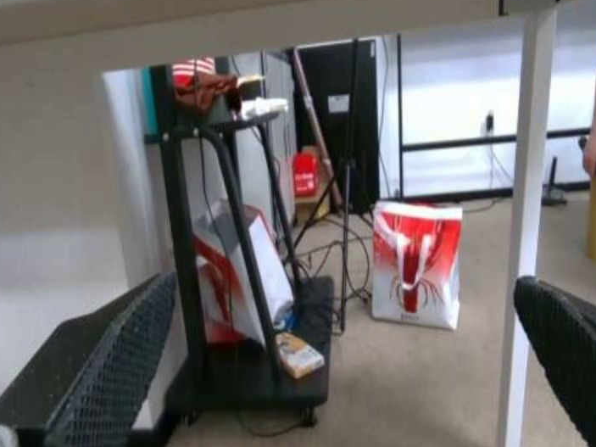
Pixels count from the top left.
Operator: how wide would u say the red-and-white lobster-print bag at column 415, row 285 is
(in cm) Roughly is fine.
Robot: 27
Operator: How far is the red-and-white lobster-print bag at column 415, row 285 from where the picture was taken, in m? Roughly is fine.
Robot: 1.36
